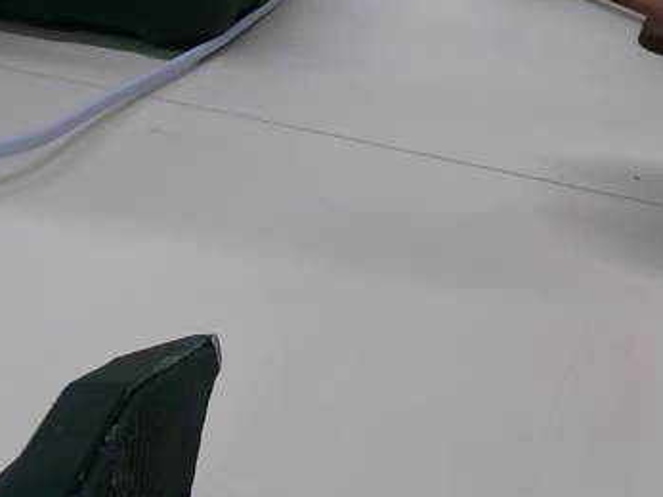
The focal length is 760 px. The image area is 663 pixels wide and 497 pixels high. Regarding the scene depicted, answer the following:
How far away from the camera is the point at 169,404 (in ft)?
0.278

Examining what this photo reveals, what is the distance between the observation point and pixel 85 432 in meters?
0.070

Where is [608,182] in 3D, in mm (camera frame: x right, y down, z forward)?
(108, -26, 286)

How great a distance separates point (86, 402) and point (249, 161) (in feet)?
0.669

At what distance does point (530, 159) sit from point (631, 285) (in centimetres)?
7.9

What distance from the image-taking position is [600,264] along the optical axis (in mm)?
242

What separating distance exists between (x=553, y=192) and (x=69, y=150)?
171 mm

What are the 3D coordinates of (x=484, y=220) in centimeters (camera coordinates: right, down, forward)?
(5.3, -0.9, 25.6)

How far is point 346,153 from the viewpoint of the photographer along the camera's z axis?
285mm

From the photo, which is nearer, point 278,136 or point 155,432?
point 155,432

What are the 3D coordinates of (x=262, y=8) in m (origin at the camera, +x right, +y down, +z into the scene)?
(-0.033, -0.117, 0.379)

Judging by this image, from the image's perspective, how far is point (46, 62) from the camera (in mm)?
322

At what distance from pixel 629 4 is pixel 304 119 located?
10.30 inches

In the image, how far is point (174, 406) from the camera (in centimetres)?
8.6

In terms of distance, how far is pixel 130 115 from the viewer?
291mm

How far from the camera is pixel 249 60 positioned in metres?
0.341

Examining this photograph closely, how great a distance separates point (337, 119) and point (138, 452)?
0.244 metres

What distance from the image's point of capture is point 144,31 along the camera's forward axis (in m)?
0.338

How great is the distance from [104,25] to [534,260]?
0.218 meters
